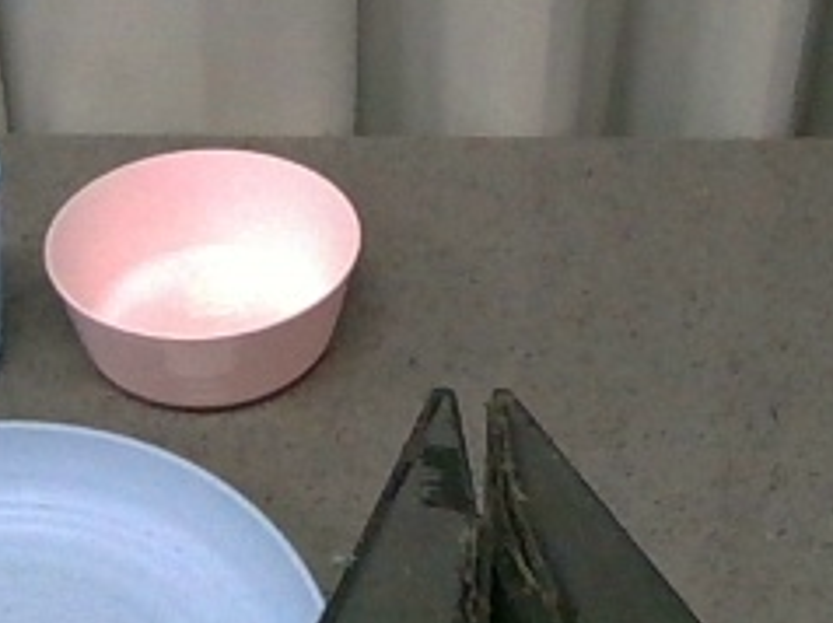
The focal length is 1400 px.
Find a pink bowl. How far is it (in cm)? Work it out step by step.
Location: (197, 267)
Endpoints: (50, 280), (348, 280)
Size in pixels = 348 - 50 = 298 px
True size ~ 11.3 cm
Depth = focal length * true size / size in pixels = 1400 * 11.3 / 298 = 53.1 cm
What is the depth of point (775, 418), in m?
0.507
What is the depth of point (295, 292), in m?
0.561
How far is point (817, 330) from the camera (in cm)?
55.2
